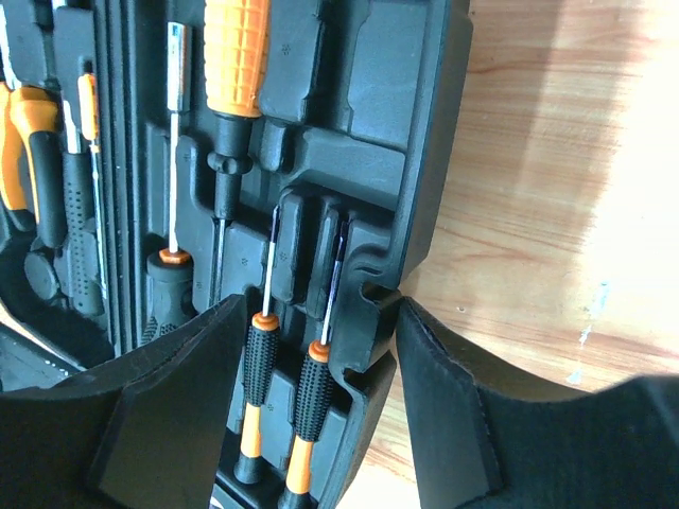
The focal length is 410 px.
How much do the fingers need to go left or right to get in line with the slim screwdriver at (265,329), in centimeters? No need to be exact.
Left by 2 centimeters.
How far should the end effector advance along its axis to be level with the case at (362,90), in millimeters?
34 millimeters.
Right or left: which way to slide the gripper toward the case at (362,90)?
Right.
